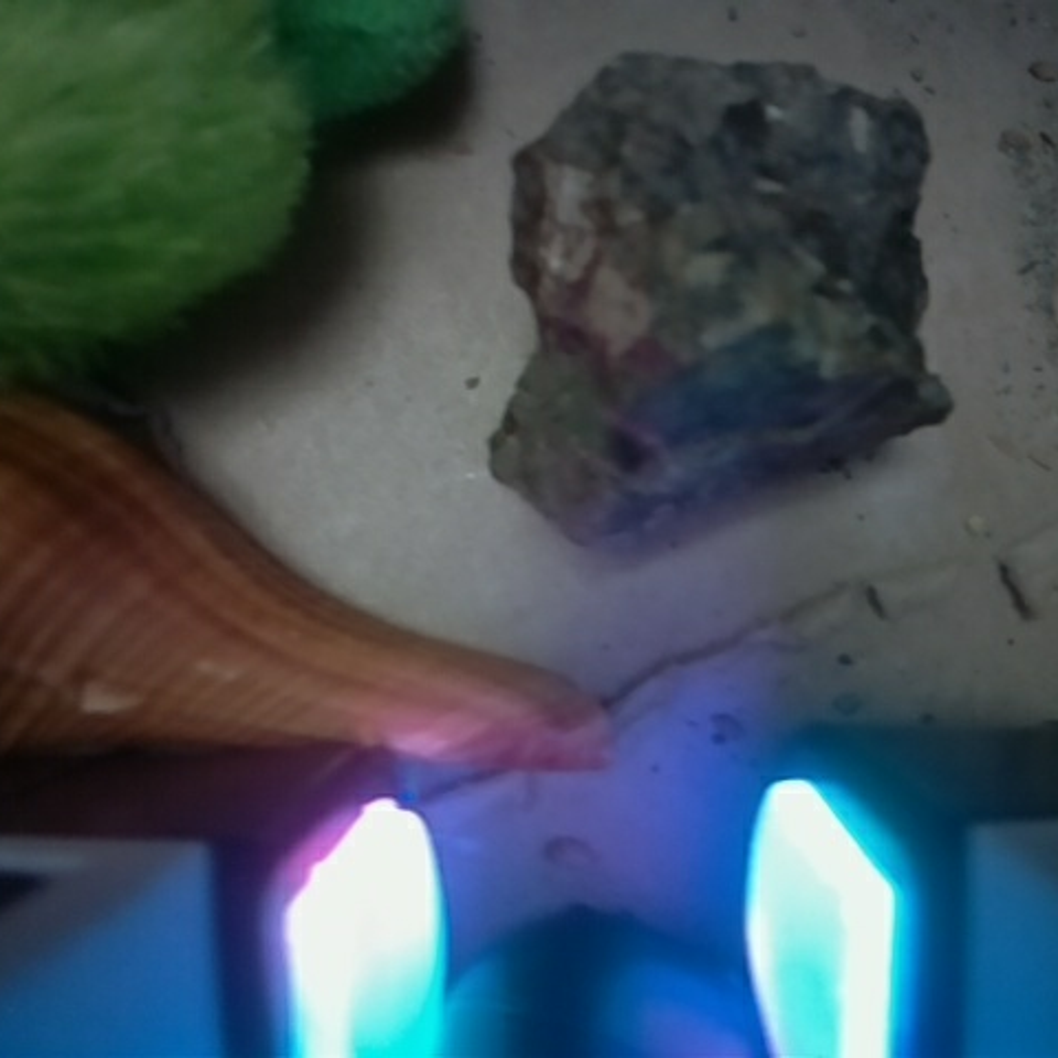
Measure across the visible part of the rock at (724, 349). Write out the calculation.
True size ≈ 3.7 cm
Edges: (713, 523), (745, 61)
Size in pixels = √((745 - 713)² + (523 - 61)²) = 463 px
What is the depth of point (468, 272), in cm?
6.6
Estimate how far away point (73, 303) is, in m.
0.046
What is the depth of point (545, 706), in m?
0.065
